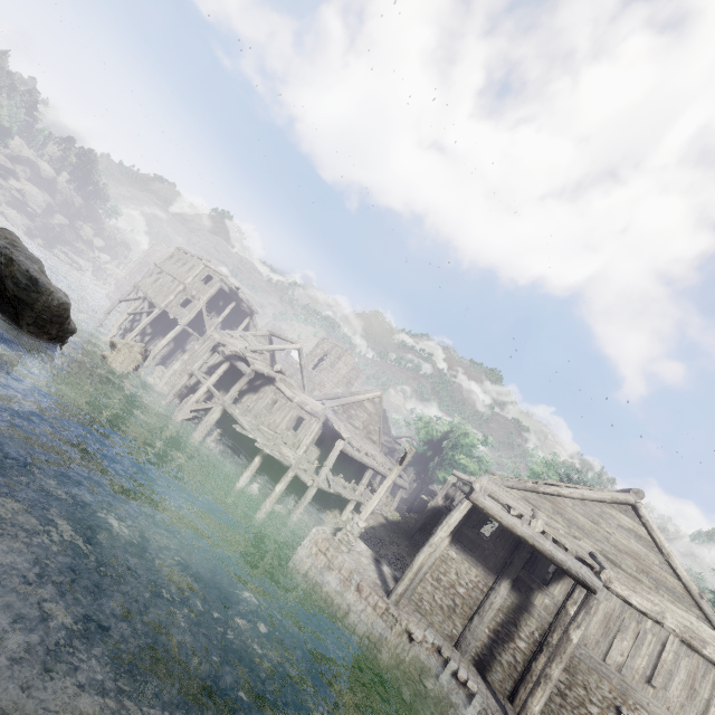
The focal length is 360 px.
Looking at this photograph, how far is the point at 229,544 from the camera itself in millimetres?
11984

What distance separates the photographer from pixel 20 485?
25.4ft

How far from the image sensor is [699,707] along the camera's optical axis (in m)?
11.0

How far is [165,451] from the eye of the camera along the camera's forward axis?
15.7m

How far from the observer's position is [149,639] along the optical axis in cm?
654

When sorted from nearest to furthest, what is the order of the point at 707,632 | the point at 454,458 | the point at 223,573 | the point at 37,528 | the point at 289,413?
the point at 37,528
the point at 223,573
the point at 707,632
the point at 289,413
the point at 454,458

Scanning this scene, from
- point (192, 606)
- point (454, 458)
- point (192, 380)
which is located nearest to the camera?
point (192, 606)

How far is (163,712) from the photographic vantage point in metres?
5.53

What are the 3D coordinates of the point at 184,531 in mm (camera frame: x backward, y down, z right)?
(-10875, 5285, -5251)

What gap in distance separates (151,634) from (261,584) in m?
4.78

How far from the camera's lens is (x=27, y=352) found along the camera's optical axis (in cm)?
1502

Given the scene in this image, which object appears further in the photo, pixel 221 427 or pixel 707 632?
pixel 221 427

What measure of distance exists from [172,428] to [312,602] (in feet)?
38.7

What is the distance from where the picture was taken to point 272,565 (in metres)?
12.5

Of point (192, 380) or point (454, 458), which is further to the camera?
point (454, 458)

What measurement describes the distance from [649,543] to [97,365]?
2751 cm

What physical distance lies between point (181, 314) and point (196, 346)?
508 cm

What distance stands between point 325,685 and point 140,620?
194 inches

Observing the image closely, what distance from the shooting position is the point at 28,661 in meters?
4.84

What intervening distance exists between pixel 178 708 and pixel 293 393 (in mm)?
16870

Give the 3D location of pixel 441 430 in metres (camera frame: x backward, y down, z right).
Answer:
(-38.25, 7.83, 9.02)

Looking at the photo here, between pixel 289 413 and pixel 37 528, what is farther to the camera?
pixel 289 413

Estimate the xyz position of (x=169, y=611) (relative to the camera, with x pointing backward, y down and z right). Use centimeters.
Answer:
(-749, 533, -395)
